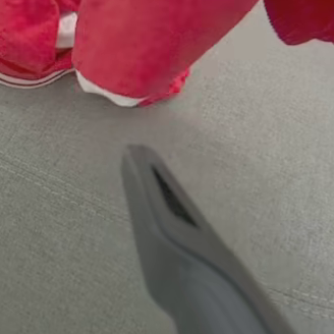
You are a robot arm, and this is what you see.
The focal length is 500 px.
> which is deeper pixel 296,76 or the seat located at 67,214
pixel 296,76
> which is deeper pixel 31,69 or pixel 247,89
pixel 247,89
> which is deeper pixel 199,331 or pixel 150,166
pixel 150,166
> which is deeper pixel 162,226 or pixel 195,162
pixel 195,162
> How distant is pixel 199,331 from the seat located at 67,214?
approximately 25.7 cm
